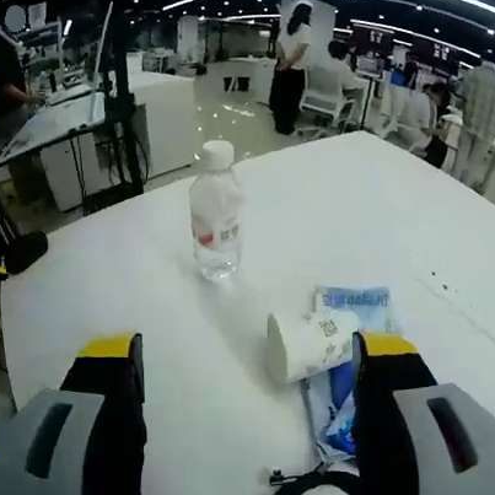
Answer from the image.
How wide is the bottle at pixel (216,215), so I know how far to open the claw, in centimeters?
5.5cm
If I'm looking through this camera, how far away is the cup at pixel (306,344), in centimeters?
20.0cm
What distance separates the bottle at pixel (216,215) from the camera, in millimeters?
263mm
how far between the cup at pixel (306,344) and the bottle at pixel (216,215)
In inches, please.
6.0in
